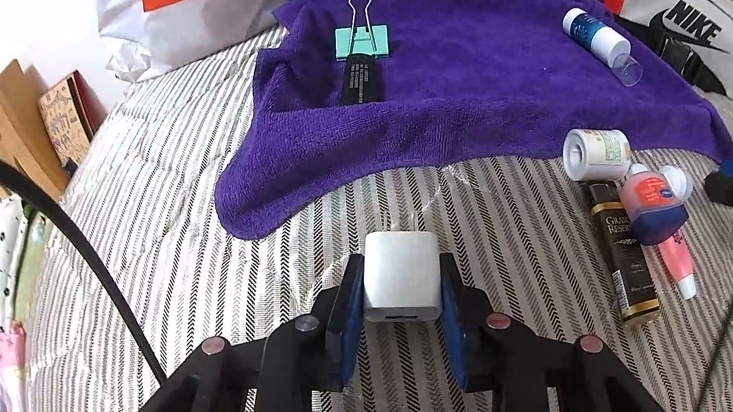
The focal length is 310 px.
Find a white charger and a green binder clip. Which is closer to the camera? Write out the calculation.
White charger: at (400, 265), depth: about 10.3 cm
Green binder clip: at (370, 39), depth: about 22.5 cm
Depths: 10.3 < 22.5
Closer to the camera: white charger
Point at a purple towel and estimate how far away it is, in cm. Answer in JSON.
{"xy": [482, 74], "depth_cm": 21.5}
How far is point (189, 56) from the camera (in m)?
0.25
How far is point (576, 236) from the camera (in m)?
0.13
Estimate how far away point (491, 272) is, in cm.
12.6
